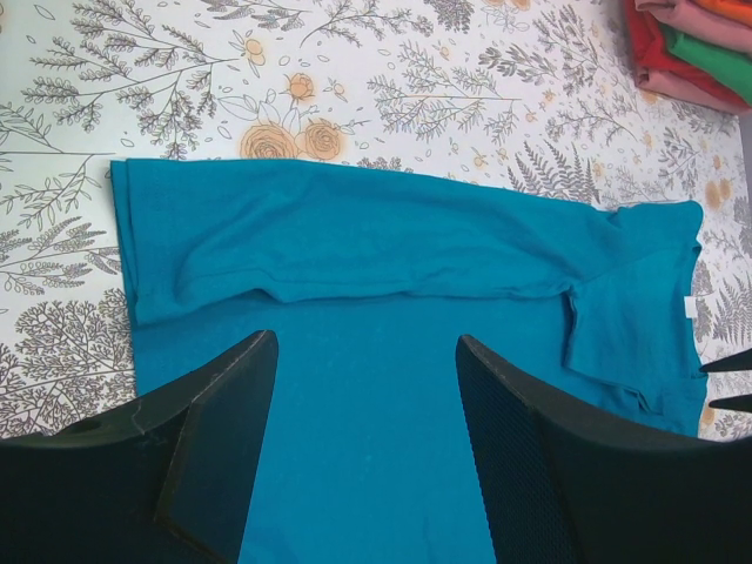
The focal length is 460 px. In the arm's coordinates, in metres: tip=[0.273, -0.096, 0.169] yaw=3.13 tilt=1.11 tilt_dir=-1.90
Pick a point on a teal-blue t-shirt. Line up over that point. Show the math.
Teal-blue t-shirt: at (369, 267)
Going straight down, the gripper lands at: (234, 346)
Error right in the picture ≈ 0.090 m
Error up in the picture ≈ 0.056 m
Picture right, in the arm's axes = (cos(yaw), sin(yaw)) = (cos(3.13), sin(3.13)) = (-1.000, 0.012)
Picture up, in the arm's axes = (-sin(yaw), cos(yaw)) = (-0.012, -1.000)
Move = error right × picture right + error up × picture up = 0.090 × (-1.000, 0.012) + 0.056 × (-0.012, -1.000) = (-0.091, -0.055) m
Target = tip + move = (0.273, -0.096) + (-0.091, -0.055) = (0.182, -0.151) m
Length of the move = √((-0.091)² + (-0.055)²) = 0.106 m
Lined up already (within 0.02 m)? 0.106 ≥ 0.02, so no
